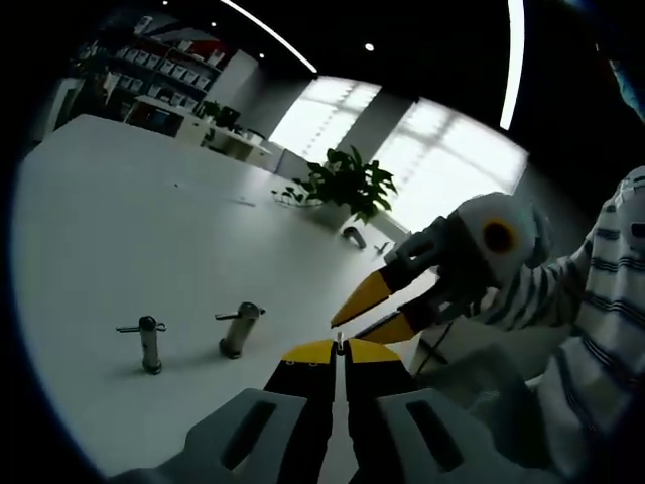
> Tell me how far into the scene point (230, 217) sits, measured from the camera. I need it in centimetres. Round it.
About 44 centimetres
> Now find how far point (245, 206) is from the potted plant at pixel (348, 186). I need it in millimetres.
About 495 millimetres
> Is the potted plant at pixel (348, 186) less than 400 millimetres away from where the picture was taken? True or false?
False
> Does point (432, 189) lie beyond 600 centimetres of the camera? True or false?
False
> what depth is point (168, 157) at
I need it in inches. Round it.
About 19 inches
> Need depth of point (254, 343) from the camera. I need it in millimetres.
About 214 millimetres
